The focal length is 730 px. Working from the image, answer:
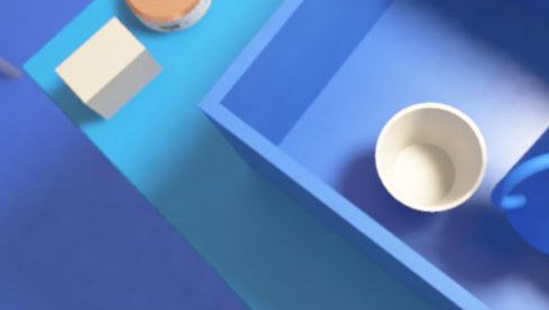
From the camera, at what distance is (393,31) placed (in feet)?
2.356

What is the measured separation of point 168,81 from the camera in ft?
2.429

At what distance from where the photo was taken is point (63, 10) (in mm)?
1793

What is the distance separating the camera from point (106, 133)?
0.737 meters

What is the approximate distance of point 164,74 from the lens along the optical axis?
0.742 metres

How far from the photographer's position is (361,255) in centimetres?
68.1

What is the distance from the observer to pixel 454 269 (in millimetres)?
665

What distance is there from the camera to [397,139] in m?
0.653
